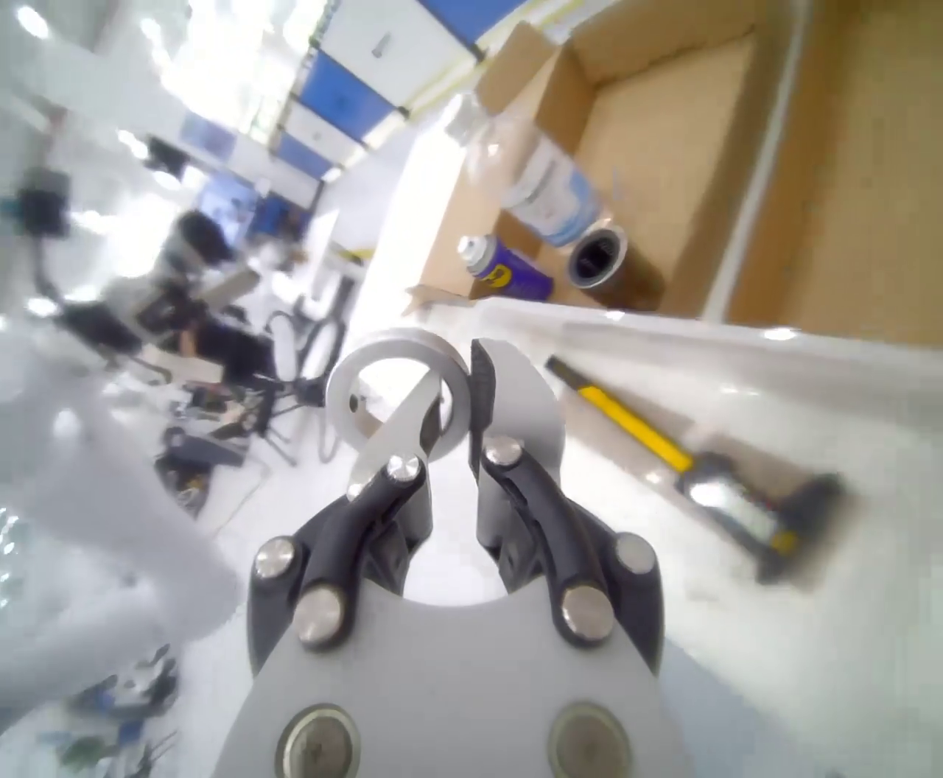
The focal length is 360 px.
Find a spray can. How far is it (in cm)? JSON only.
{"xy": [492, 263], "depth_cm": 33.6}
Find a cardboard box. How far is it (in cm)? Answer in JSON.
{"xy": [663, 98], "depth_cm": 32.7}
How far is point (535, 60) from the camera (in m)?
0.41
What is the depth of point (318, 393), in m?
2.73
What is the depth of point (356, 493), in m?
0.08
